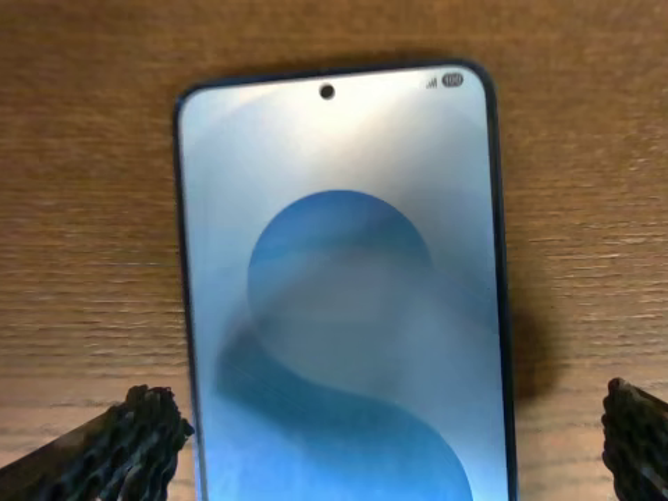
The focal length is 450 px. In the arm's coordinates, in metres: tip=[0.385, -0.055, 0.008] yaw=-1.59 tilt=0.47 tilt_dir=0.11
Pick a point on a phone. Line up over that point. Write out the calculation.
Phone: at (347, 315)
Going straight down, the gripper lands at: (394, 396)
Error right in the picture ~ -0.011 m
Error up in the picture ~ 0.019 m
Picture right, in the arm's axes = (cos(yaw), sin(yaw)) = (cos(-1.59), sin(-1.59)) = (-0.019, -1.000)
Picture up, in the arm's axes = (-sin(yaw), cos(yaw)) = (1.000, -0.019)
Move = error right * picture right + error up * picture up = -0.011 * (-0.019, -1.000) + 0.019 * (1.000, -0.019) = (0.019, 0.011) m
New position = tip + move = (0.385, -0.055) + (0.019, 0.011) = (0.404, -0.044) m
Length of the move = sqrt(0.019**2 + 0.011**2) = 0.022 m
Lined up already (within 0.02 m)? 0.022 >= 0.02, so no
